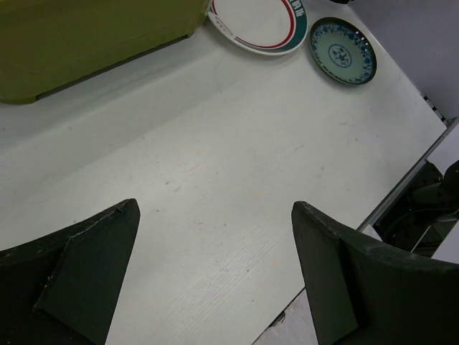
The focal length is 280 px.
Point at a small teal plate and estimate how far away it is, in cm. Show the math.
Location: (343, 52)
Edges: (314, 23), (370, 79)
Apparent span = √((370 − 314)² + (79 − 23)²) = 79 px
Real span ≈ 15.2 cm
Depth = focal length × real span ÷ apparent span = 280 × 15.2 ÷ 79 = 53.9 cm
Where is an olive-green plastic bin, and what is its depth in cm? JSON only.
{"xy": [56, 42], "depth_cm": 27.3}
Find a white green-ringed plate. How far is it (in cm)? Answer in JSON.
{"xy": [265, 26], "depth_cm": 50.3}
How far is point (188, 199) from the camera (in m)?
0.372
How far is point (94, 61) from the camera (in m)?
0.340
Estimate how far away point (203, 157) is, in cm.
39.6
